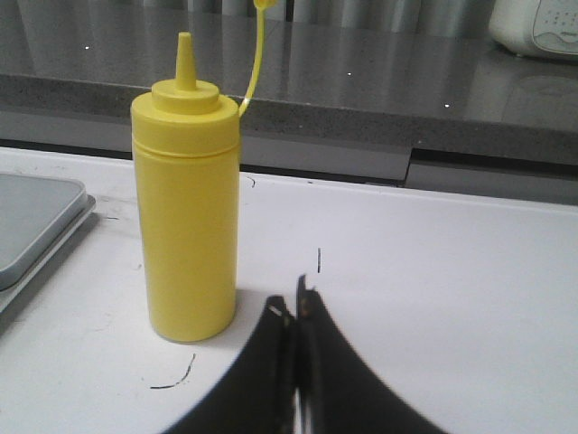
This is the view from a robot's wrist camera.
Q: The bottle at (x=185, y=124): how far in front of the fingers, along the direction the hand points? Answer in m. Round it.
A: 0.14 m in the pointing direction.
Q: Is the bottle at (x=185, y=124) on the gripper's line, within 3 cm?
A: no
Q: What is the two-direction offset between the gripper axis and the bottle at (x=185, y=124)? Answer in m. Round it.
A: You'd move 0.06 m to the left and 0.03 m up.
